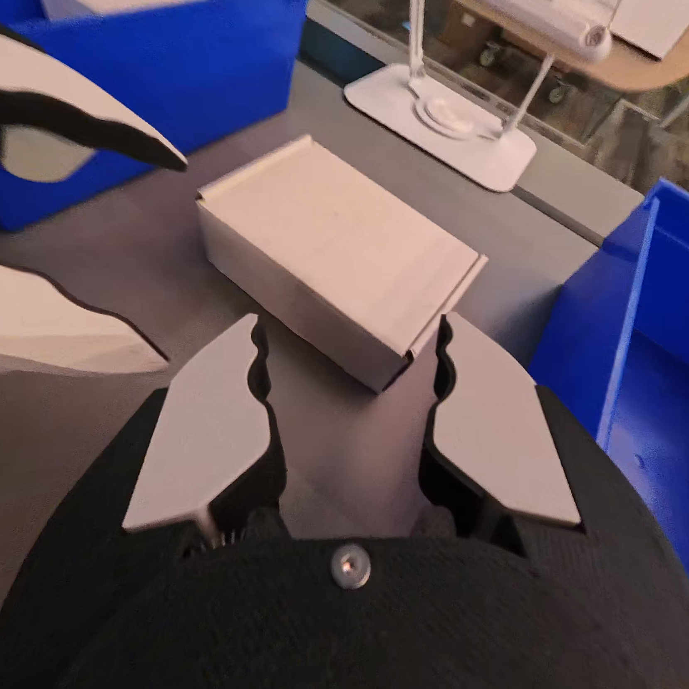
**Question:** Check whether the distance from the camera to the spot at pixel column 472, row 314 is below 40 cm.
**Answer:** yes

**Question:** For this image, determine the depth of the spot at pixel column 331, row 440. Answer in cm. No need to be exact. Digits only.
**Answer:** 20

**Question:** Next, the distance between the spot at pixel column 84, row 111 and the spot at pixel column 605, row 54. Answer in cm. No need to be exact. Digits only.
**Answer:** 34

